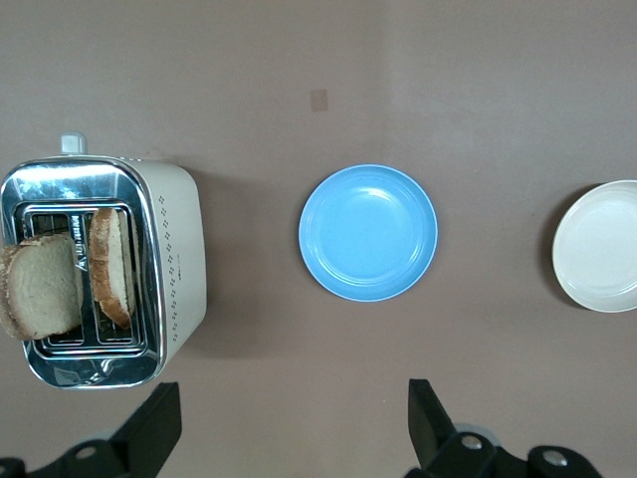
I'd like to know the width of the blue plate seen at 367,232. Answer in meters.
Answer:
Approx. 0.20 meters.
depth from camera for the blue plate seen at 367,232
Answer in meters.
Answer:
Approx. 0.57 meters.
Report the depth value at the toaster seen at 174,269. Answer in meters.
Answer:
Approx. 0.44 meters.
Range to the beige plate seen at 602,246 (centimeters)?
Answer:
Approx. 56 centimeters.
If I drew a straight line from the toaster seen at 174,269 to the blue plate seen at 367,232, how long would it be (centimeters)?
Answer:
Approx. 27 centimeters.
